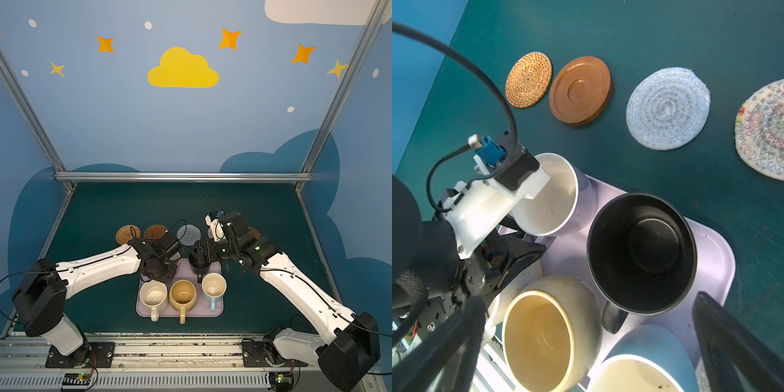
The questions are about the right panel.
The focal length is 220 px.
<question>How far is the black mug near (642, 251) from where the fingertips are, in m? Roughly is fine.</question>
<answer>About 0.19 m</answer>
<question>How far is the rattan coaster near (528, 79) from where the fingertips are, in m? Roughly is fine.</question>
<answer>About 0.41 m</answer>
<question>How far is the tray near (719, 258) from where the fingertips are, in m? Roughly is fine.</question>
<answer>About 0.21 m</answer>
